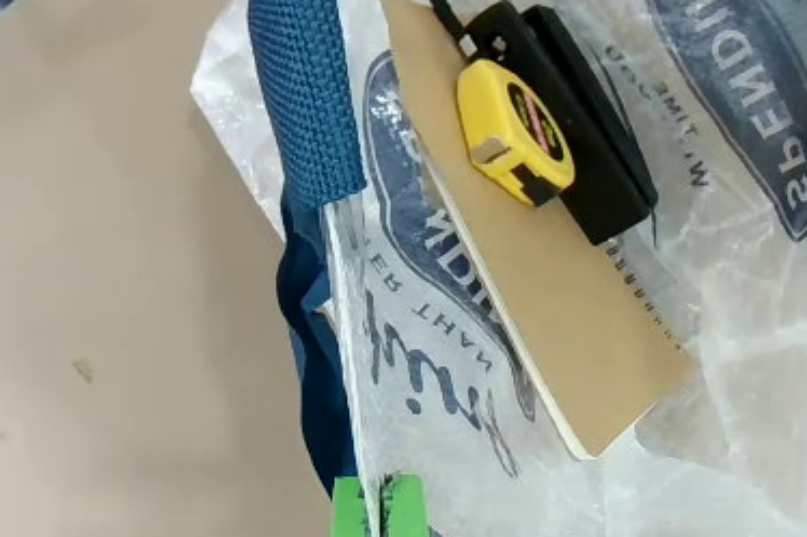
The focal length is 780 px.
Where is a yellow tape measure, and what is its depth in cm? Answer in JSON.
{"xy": [516, 147], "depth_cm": 28.6}
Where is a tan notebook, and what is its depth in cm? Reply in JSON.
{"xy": [603, 359], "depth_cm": 29.0}
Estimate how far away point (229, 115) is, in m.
0.373
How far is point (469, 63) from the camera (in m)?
0.333
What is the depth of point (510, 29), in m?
0.325
